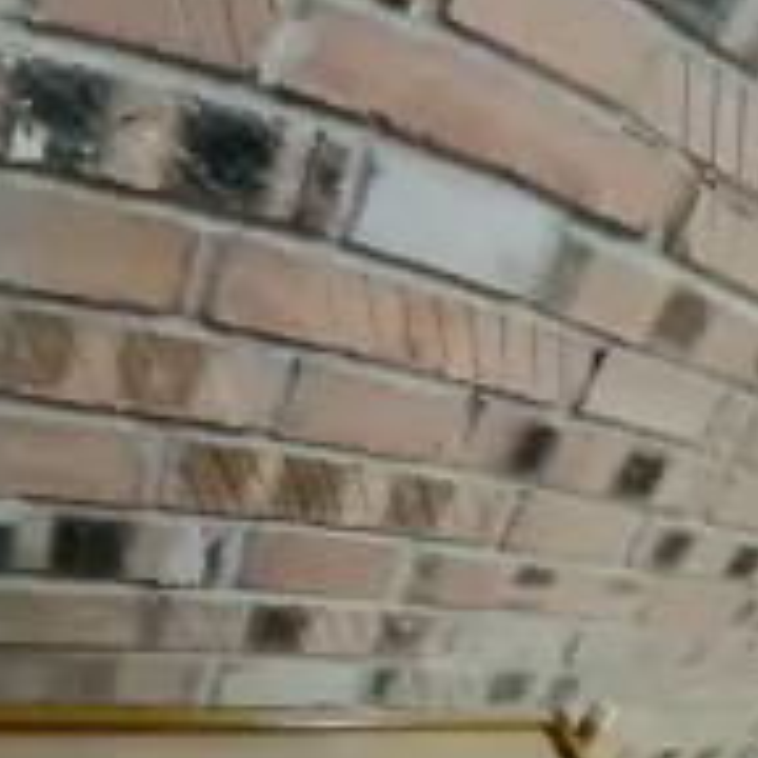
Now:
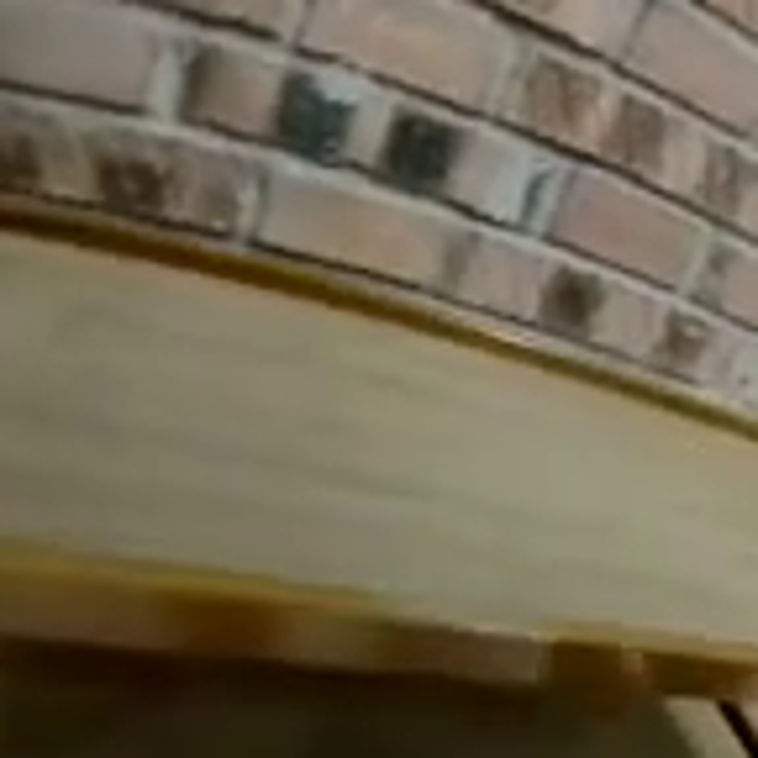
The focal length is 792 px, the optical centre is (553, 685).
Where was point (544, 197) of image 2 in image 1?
[226, 557]
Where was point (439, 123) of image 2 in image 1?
[101, 521]
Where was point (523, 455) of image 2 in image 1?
out of view
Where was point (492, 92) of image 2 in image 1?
[147, 485]
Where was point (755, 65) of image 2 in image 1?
[429, 398]
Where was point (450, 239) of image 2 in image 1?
[140, 608]
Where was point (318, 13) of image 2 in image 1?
out of view
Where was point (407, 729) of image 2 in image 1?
out of view
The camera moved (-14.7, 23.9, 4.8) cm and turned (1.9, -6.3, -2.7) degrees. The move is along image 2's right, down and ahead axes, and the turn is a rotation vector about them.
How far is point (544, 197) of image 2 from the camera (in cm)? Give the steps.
Same point in image 1: (226, 557)
Lens distortion: too large to triangulate
Depth ≈ 46.5 cm
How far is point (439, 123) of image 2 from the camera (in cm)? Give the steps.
Same point in image 1: (101, 521)
Lens distortion: too large to triangulate
Depth ≈ 41.1 cm
